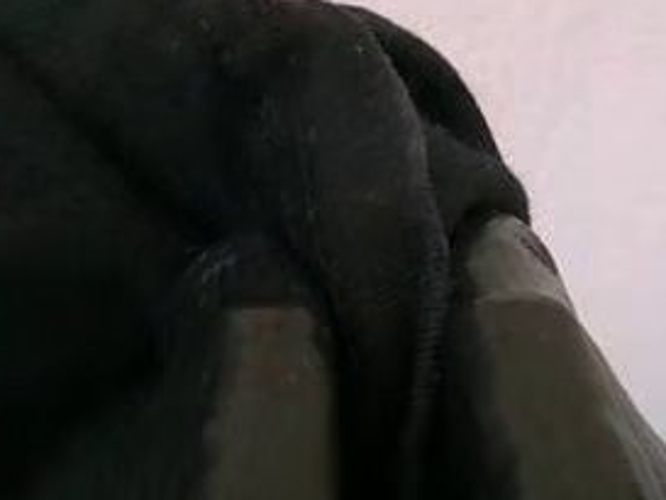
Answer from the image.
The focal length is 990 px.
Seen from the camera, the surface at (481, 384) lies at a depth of 2.6 inches.
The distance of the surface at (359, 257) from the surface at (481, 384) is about 0.6 inches.
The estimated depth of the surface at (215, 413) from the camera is 2.5 inches.
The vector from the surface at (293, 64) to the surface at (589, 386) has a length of 1.6 inches.
